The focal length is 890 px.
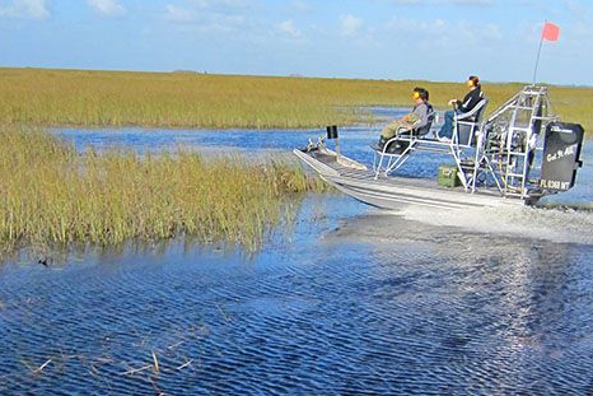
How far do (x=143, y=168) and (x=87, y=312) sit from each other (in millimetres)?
7460

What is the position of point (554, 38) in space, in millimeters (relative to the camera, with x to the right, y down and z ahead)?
(4208, -2592, 14514)

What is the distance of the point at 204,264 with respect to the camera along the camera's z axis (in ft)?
39.7

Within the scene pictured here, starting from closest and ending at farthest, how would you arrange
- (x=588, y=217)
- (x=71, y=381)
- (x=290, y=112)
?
(x=71, y=381)
(x=588, y=217)
(x=290, y=112)

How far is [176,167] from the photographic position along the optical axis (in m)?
16.9

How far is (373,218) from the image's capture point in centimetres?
1619

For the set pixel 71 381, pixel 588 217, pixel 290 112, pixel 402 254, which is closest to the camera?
pixel 71 381

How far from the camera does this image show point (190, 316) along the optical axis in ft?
31.1

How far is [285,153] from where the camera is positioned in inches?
974

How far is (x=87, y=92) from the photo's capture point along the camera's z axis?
48.1 m

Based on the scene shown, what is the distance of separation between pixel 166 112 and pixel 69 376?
99.7 ft

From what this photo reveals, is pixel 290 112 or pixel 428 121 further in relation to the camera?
pixel 290 112

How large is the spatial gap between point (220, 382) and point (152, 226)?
22.2 feet

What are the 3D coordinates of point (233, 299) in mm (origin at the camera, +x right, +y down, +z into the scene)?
(-720, 1171, 10212)

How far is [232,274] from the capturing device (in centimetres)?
1153

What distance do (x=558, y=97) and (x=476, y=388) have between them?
7269cm

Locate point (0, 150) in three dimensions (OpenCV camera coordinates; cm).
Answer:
(-618, -97, 1900)

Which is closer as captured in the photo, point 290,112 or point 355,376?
point 355,376

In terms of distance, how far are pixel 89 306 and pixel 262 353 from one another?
2512mm

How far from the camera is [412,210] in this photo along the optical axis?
1642 cm

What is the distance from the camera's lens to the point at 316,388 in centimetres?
728

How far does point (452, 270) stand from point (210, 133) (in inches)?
871
